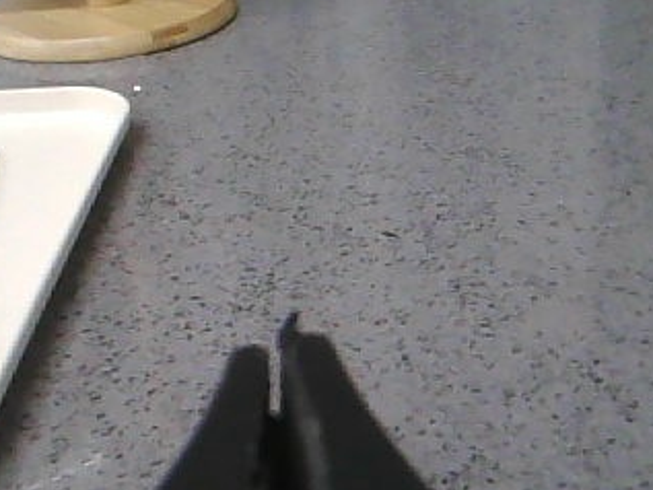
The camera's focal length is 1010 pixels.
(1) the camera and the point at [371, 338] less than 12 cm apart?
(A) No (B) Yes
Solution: (A)
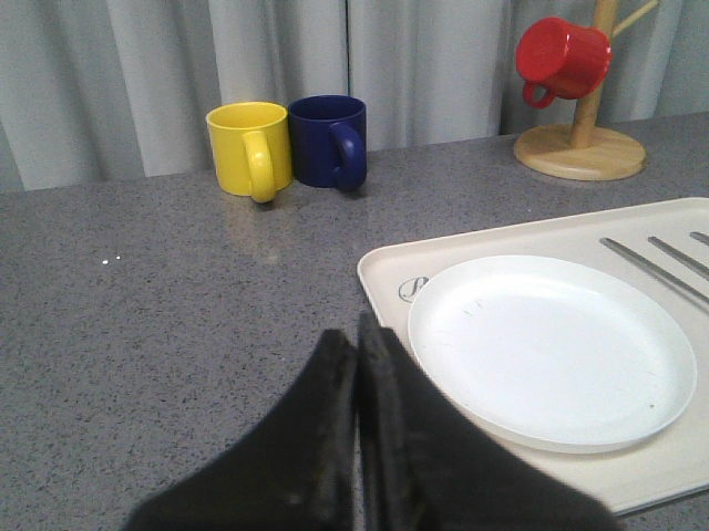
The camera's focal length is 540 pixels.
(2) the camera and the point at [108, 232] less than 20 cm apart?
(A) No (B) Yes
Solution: (A)
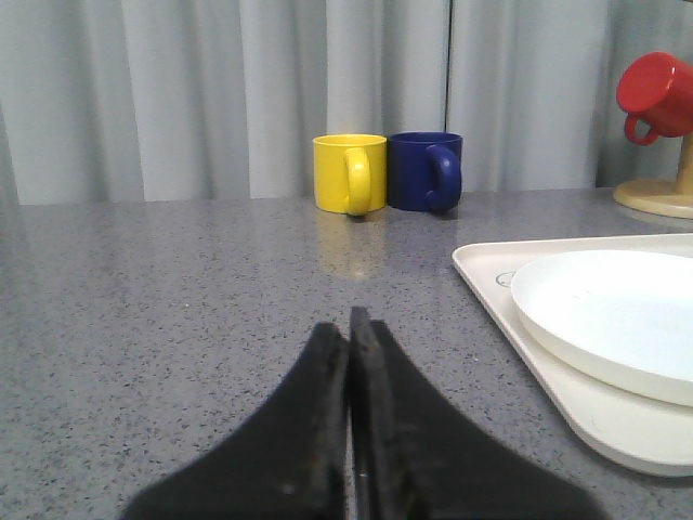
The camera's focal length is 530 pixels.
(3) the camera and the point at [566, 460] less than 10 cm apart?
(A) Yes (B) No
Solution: (B)
